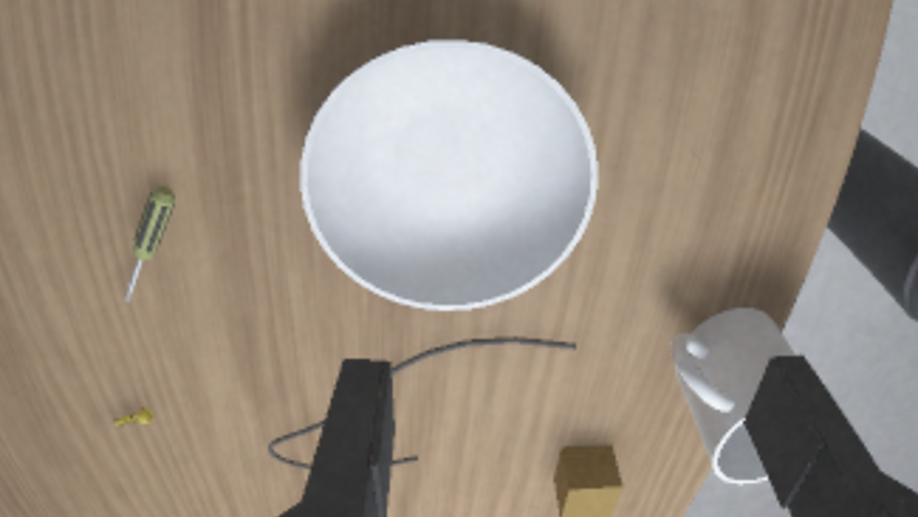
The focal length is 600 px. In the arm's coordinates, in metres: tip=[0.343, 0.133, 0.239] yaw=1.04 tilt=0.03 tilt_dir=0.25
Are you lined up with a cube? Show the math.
Cube: pixel (586, 481)
Going straight down, the gripper lands at: (506, 122)
Gap right in the picture ≈ 0.069 m
Gap up in the picture ≈ -0.238 m
Picture right, in the arm's axes = (cos(yaw), sin(yaw)) = (cos(1.04), sin(1.04)) = (0.506, 0.862)
Picture up, in the arm's axes = (-sin(yaw), cos(yaw)) = (-0.862, 0.506)
Move = gap right * picture right + gap up * picture up = 0.069 * (0.506, 0.862) + (-0.238) * (-0.862, 0.506) = (0.240, -0.061) m
Goal = tip + move = (0.343, 0.133) + (0.240, -0.061) = (0.583, 0.072) m
Length of the move = sqrt(0.240^2 + (-0.061)^2) = 0.248 m
Lined up (within 0.02 m)? 0.248 >= 0.02, so no
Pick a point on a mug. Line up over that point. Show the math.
Mug: pixel (732, 368)
Going straight down, the gripper lands at: (506, 122)
Gap right in the picture ≈ 0.136 m
Gap up in the picture ≈ -0.123 m
Picture right, in the arm's axes = (cos(yaw), sin(yaw)) = (cos(1.04), sin(1.04)) = (0.506, 0.862)
Picture up, in the arm's axes = (-sin(yaw), cos(yaw)) = (-0.862, 0.506)
Move = gap right * picture right + gap up * picture up = 0.136 * (0.506, 0.862) + (-0.123) * (-0.862, 0.506) = (0.175, 0.055) m
Goal = tip + move = (0.343, 0.133) + (0.175, 0.055) = (0.518, 0.188) m
Length of the move = sqrt(0.175^2 + 0.055^2) = 0.183 m
Lined up before the move (within 0.02 m)? 0.183 >= 0.02, so no
